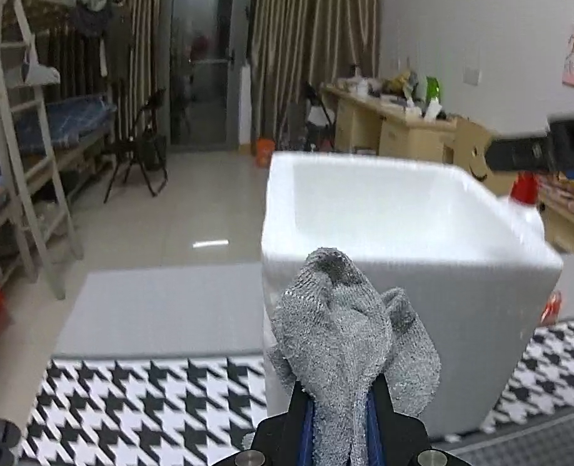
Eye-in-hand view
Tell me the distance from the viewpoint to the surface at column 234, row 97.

around 12.0 feet

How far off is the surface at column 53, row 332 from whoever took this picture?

around 4.6 feet

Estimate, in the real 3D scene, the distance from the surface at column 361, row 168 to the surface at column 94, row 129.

around 10.1 feet

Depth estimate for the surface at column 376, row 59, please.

around 11.3 feet

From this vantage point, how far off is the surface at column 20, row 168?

around 4.3 feet

